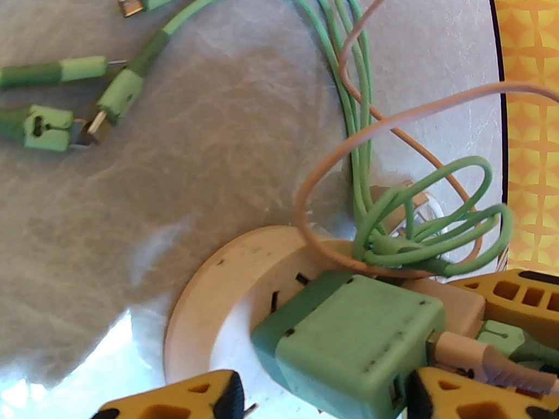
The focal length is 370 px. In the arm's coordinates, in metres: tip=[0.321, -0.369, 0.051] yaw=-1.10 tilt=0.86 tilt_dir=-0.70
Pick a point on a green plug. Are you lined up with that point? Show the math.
Green plug: pixel (347, 342)
Going straight down, the gripper lands at: (291, 366)
Error right in the picture ≈ 0.006 m
Error up in the picture ≈ 0.010 m
Picture right, in the arm's axes = (cos(yaw), sin(yaw)) = (cos(-1.10), sin(-1.10)) = (0.454, -0.891)
Picture up, in the arm's axes = (-sin(yaw), cos(yaw)) = (0.891, 0.454)
Move = error right · picture right + error up · picture up = 0.006 · (0.454, -0.891) + 0.010 · (0.891, 0.454) = (0.012, -0.001) m
New position = tip + move = (0.321, -0.369) + (0.012, -0.001) = (0.333, -0.370) m
Length of the move = √(0.012² + (-0.001)²) = 0.012 m
Lined up (within 0.02 m)? 0.012 < 0.02, so yes
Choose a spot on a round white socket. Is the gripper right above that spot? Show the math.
Round white socket: pixel (204, 298)
Going straight down, the gripper lands at: (291, 366)
Error right in the picture ≈ -0.005 m
Error up in the picture ≈ 0.012 m
Picture right, in the arm's axes = (cos(yaw), sin(yaw)) = (cos(-1.10), sin(-1.10)) = (0.454, -0.891)
Picture up, in the arm's axes = (-sin(yaw), cos(yaw)) = (0.891, 0.454)
Move = error right · picture right + error up · picture up = -0.005 · (0.454, -0.891) + 0.012 · (0.891, 0.454) = (0.008, 0.010) m
New position = tip + move = (0.321, -0.369) + (0.008, 0.010) = (0.329, -0.359) m
Length of the move = √(0.008² + 0.010²) = 0.013 m
Lined up (within 0.02 m)? 0.013 < 0.02, so yes
